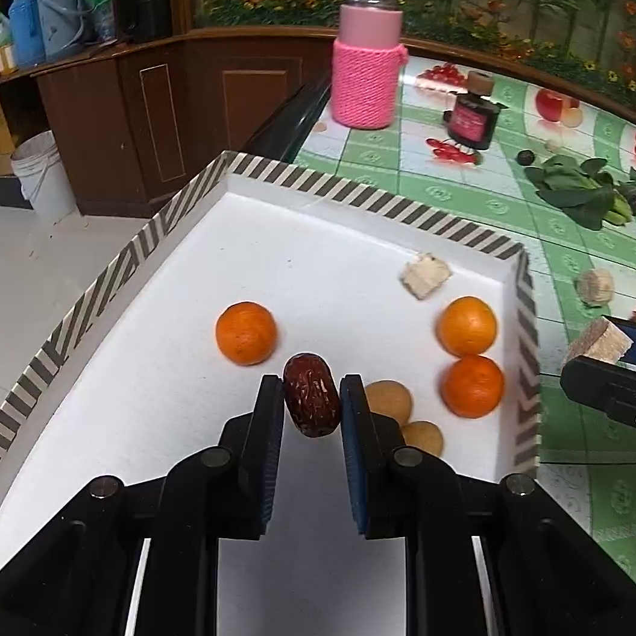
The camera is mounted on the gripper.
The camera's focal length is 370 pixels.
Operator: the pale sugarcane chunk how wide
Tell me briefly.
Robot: My estimate is 2.8cm.
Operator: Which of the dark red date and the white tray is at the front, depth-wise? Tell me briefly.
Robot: The dark red date, it seems.
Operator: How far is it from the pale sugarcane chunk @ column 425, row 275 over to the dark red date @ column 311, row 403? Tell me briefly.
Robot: ~12.9cm
